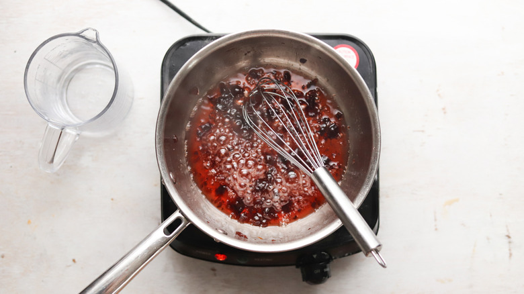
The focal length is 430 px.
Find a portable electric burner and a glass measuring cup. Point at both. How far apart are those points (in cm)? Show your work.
Portable electric burner: at (301, 256), depth: about 45.5 cm
Glass measuring cup: at (74, 92), depth: about 50.7 cm
Difference in the image plane: about 31.5 cm
Depth difference = 50.7 - 45.5 = 5.2 cm
Straight-line distance = sqrt(difference in the image plane^2 + depth difference^2) = sqrt(31.5^2 + 5.2^2) = 31.9 cm
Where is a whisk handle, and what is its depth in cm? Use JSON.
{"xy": [348, 213], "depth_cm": 34.3}
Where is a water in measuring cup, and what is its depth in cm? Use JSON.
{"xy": [87, 90], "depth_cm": 50.7}
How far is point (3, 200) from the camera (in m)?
0.508
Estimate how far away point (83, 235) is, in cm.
50.1
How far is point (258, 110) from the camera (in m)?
0.467
